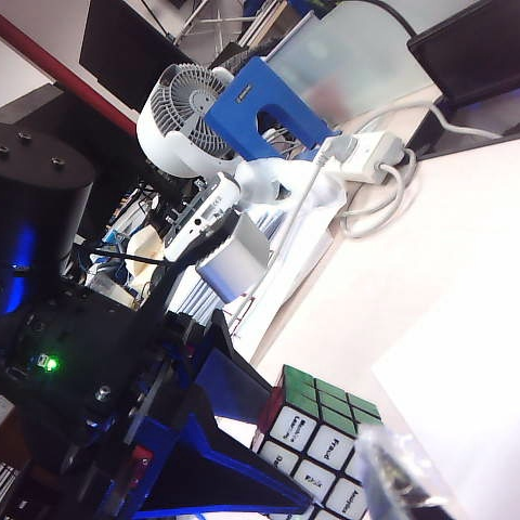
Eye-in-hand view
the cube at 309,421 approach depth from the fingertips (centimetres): 9.1
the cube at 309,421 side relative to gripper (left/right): right
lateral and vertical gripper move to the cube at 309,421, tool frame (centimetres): 4.7 to the right, 9.8 down
